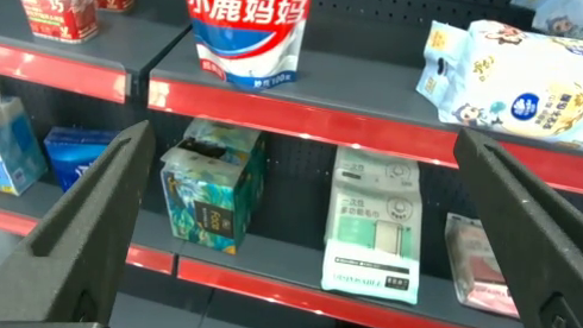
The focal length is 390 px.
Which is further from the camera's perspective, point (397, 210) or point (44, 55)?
point (397, 210)

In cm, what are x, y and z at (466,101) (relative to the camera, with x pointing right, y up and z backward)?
(19.2, 6.9, -43.8)

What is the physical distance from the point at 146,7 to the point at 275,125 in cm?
32.5

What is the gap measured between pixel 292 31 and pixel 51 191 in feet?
2.084

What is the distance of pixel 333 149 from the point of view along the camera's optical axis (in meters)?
0.852

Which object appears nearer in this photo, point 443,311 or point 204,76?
point 204,76

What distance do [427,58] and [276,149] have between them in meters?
0.457

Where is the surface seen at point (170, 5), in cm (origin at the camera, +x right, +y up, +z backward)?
(-19.9, 26.2, -63.5)

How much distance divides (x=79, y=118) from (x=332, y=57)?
619 mm

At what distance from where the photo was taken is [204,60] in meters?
0.486

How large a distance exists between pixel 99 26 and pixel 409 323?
0.699 m

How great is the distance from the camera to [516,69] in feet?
1.334

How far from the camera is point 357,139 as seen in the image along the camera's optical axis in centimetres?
47.0

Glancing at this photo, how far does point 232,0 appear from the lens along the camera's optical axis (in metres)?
0.424

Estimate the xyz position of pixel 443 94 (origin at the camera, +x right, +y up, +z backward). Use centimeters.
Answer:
(18.0, 8.3, -47.4)

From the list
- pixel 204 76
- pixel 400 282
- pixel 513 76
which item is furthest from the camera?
pixel 400 282

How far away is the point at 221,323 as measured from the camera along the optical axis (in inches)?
38.90

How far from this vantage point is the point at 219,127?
729mm

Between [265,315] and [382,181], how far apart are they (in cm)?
49.3

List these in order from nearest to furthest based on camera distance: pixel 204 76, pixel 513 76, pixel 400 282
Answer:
pixel 513 76 < pixel 204 76 < pixel 400 282

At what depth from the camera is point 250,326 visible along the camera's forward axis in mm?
995

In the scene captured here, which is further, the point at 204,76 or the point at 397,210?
the point at 397,210

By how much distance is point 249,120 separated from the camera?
477 millimetres
